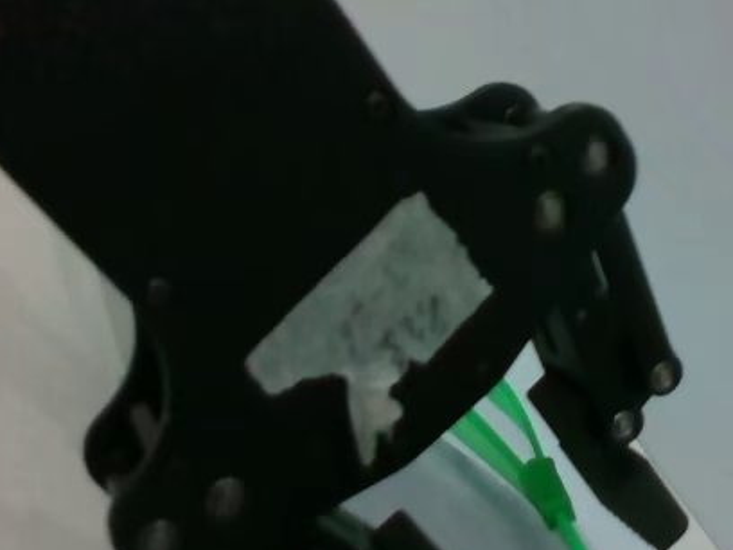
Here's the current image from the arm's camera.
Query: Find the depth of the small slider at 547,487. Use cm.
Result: Approximately 37.5 cm
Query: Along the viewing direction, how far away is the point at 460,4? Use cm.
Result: Approximately 50.5 cm
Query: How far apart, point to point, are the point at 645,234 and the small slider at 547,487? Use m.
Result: Approximately 0.123 m
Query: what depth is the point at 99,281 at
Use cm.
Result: Approximately 35.1 cm
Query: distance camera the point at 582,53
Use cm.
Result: Approximately 45.5 cm
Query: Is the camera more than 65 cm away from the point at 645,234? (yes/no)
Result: No
